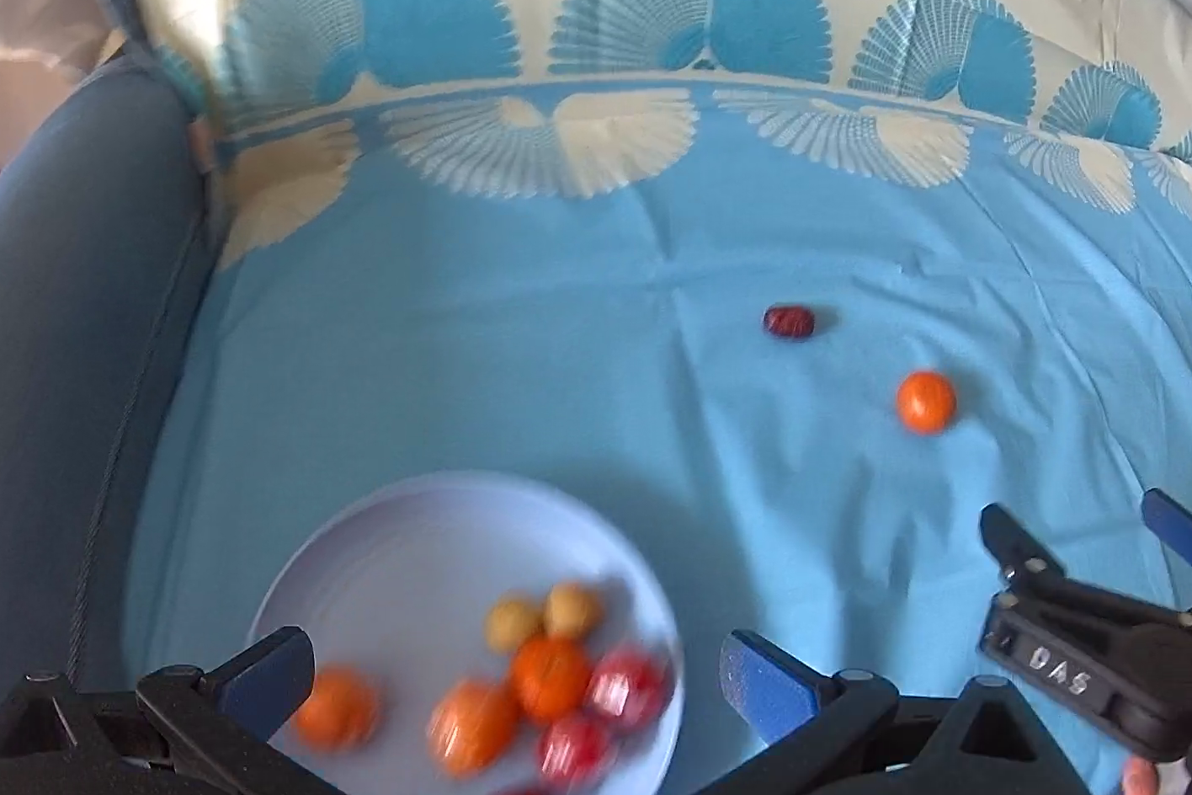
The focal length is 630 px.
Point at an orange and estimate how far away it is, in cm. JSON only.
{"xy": [550, 670], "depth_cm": 24.8}
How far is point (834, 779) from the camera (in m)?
0.070
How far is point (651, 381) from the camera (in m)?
0.347
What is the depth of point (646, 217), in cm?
40.9
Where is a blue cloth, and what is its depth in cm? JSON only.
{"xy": [574, 344], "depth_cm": 36.5}
